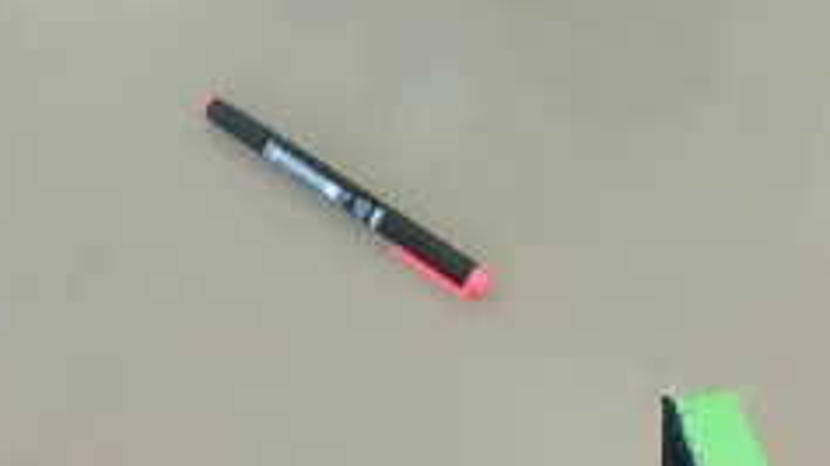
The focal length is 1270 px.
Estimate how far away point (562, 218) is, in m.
0.48
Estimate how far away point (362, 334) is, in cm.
47.5
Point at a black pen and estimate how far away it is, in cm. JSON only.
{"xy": [450, 268], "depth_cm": 47.3}
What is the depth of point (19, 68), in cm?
54.2
